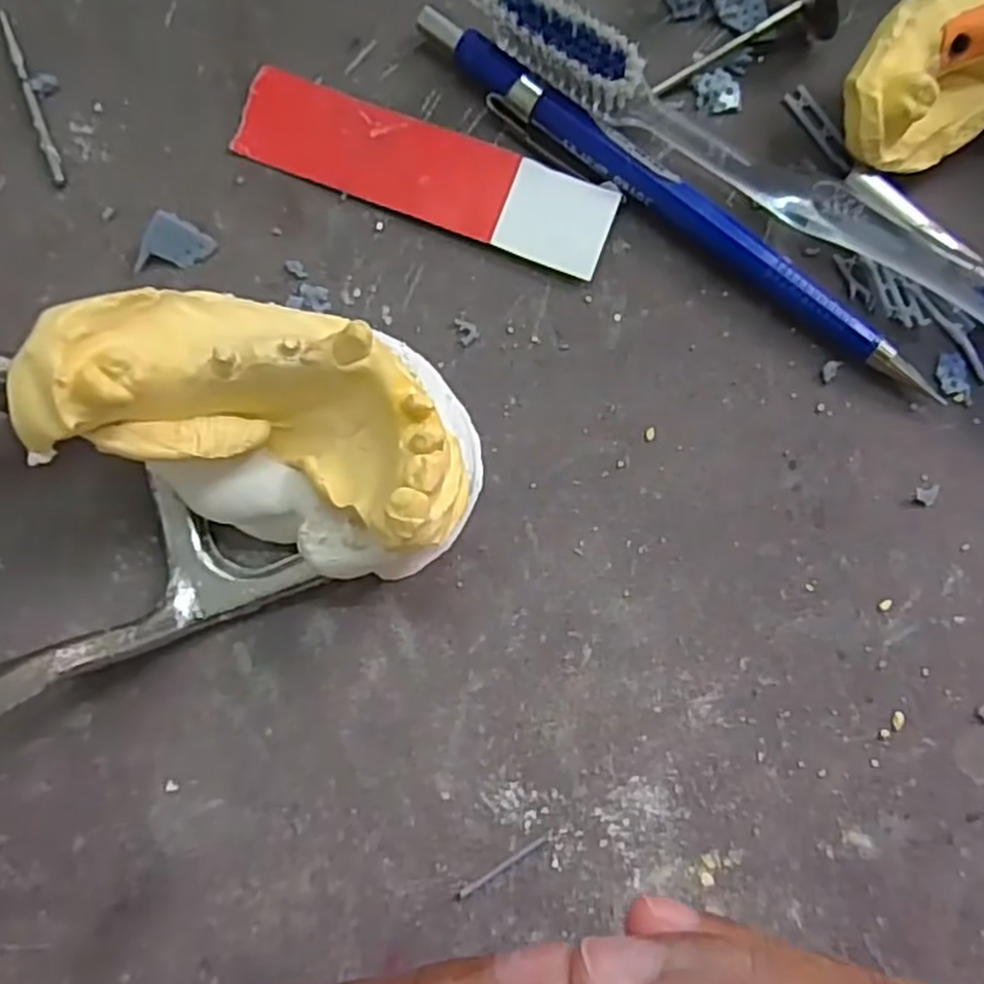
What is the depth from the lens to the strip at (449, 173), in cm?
17.1
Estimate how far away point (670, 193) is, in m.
0.166
